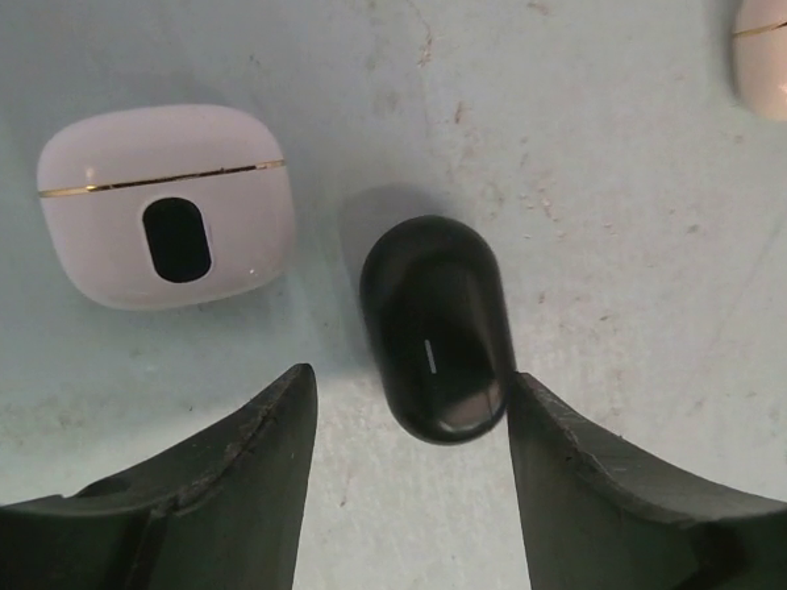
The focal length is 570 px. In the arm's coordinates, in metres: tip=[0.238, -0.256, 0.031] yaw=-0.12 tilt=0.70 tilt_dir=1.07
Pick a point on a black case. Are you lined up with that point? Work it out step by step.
Black case: at (436, 329)
Where the gripper would land if it went straight down: (404, 380)
Offset right in the picture ≈ 0.008 m
Offset up in the picture ≈ 0.014 m
Picture right, in the arm's axes = (cos(yaw), sin(yaw)) = (cos(-0.12), sin(-0.12)) = (0.993, -0.120)
Picture up, in the arm's axes = (-sin(yaw), cos(yaw)) = (0.120, 0.993)
Move = offset right × picture right + offset up × picture up = 0.008 × (0.993, -0.120) + 0.014 × (0.120, 0.993) = (0.010, 0.013) m
Goal = tip + move = (0.238, -0.256) + (0.010, 0.013) = (0.248, -0.243) m
Length of the move = √(0.010² + 0.013²) = 0.016 m
Lined up (within 0.02 m)? 0.016 < 0.02, so yes
